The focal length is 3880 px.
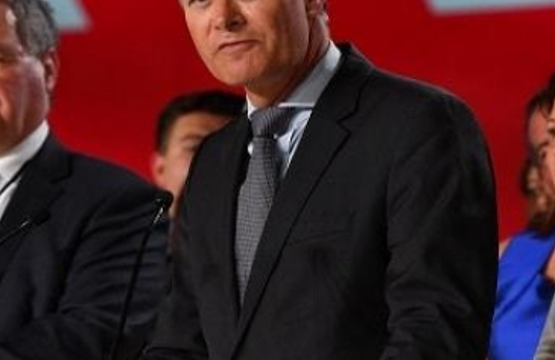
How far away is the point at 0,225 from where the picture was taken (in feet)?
23.1

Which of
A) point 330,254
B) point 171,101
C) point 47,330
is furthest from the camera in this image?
point 171,101

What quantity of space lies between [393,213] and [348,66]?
448 mm

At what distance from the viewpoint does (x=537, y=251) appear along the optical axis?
274 inches

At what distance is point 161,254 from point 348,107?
5.96 feet

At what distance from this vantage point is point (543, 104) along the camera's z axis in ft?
23.2

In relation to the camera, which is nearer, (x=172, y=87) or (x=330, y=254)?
(x=330, y=254)

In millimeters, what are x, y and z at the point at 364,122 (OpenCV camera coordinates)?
(116, -77, 5203)

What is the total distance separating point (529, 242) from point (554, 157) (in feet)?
1.12

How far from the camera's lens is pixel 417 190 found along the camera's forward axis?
501cm

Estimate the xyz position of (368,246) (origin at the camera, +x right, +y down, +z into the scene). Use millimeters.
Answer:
(119, 87, 5046)

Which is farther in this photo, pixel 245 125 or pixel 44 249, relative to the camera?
pixel 44 249

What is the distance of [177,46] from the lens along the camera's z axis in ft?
30.2

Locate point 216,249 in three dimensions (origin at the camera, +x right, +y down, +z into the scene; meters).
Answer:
(-0.08, 0.10, 5.31)

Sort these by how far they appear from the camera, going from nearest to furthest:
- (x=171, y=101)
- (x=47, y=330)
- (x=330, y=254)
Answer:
(x=330, y=254)
(x=47, y=330)
(x=171, y=101)

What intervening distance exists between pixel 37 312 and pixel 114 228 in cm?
23

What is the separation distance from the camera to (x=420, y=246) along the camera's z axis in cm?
492

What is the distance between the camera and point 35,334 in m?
6.65

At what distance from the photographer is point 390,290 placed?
4955mm

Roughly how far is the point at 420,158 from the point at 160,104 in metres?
4.17

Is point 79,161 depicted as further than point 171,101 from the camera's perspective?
No

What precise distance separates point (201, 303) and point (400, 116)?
0.42 meters

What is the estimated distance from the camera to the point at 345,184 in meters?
5.11
